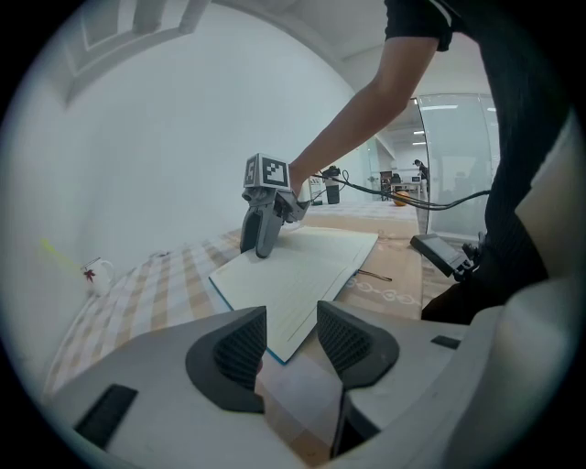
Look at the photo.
What distance is there between the surface at column 394, row 289 and the surface at column 325, row 220? Reply in plain English. Straight-line distance, the surface at column 394, row 289 to the surface at column 325, row 220: 37 cm.
What distance is there between the surface at column 257, row 186 and the surface at column 183, row 179? Reply in plain English. Straight-line distance, the surface at column 257, row 186 to the surface at column 183, row 179: 40 cm.
What distance is there between the surface at column 188, row 207 and the surface at column 235, row 170? Reply in plain English. Straight-line distance, the surface at column 188, row 207 to the surface at column 235, row 170: 25 cm.
Less than 400 cm between the lens and the surface at column 377, row 179? yep
Need to know the nearer one: the surface at column 394, row 289 or the surface at column 235, row 170. Use a full sentence. Looking at the surface at column 394, row 289 and the surface at column 235, row 170, what sits nearer the lens is the surface at column 394, row 289.
I'm checking: the surface at column 188, row 207 further than 24 cm from the camera? yep
Which is the more faraway one, the surface at column 325, row 220 or the surface at column 257, row 186? Use a full sentence. Between the surface at column 325, row 220 and the surface at column 257, row 186, the more distant from the lens is the surface at column 325, row 220.
How far away from the viewer does the surface at column 183, row 179 sit? Use a full sentence. The range from the camera to the surface at column 183, row 179 is 41 cm.
